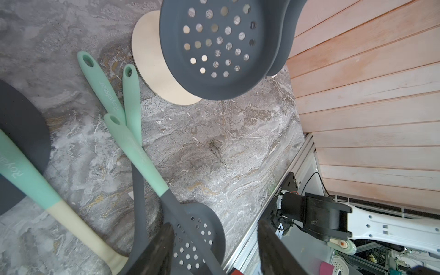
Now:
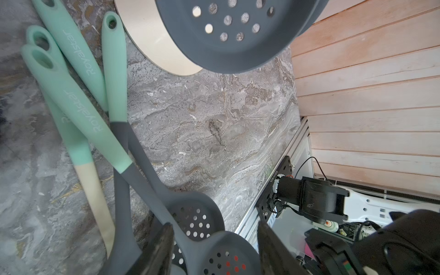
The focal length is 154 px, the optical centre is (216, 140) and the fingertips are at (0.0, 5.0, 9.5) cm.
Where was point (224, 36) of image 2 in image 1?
[214, 74]
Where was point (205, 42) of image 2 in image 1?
[201, 79]
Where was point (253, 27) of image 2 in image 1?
[234, 67]
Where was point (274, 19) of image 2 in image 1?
[250, 60]
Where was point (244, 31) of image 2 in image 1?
[228, 70]
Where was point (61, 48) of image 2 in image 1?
[96, 94]
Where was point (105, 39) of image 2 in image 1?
[124, 84]
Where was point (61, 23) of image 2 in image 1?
[98, 77]
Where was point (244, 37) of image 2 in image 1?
[229, 74]
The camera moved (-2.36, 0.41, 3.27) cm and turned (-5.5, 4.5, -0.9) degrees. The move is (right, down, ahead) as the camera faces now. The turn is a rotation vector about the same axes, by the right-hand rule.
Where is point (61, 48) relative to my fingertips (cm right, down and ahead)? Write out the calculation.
Match in image 1: (96, 94)
Lens distortion: small
With the camera's turn undone = (96, 94) rotated by (5.5, -4.5, 0.9) degrees = (71, 71)
Parallax in y = 71 − 48 = 23 px
Pixels from centre = 71 − 140 = -69 px
Depth = (focal length × move down − pixels from centre × move ahead) ÷ parallax = (154 × 0.41 − (-69) × 3.27) ÷ 23 = (63.14 − (-225.63)) ÷ 23 = 288.77 ÷ 23 = 12.6 cm
Right of the camera ≈ -12.7 cm
Down from the camera ≈ -7.1 cm
Offset = (right, down, depth) − fingertips = (-12.7, -7.1, 12.6) − (0.0, 5.0, 9.5) = (-12.7, -12.1, 3.1) cm
Would the fingertips close on that exact spot? no
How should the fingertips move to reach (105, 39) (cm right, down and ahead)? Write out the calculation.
Match in image 1: (124, 84)
Lens distortion: small
With the camera's turn undone = (124, 84) rotated by (5.5, -4.5, 0.9) degrees = (103, 61)
Parallax in y = 61 − 39 = 22 px
Pixels from centre = 61 − 140 = -79 px
Depth = (focal length × move down − pixels from centre × move ahead) ÷ parallax = (154 × 0.41 − (-79) × 3.27) ÷ 22 = (63.14 − (-258.33)) ÷ 22 = 321.47 ÷ 22 = 14.6 cm
Right of the camera ≈ -10.5 cm
Down from the camera ≈ -9.0 cm
Offset = (right, down, depth) − fingertips = (-10.5, -9.0, 14.6) − (0.0, 5.0, 9.5) = (-10.5, -14.0, 5.1) cm
Would the fingertips close on that exact spot? no
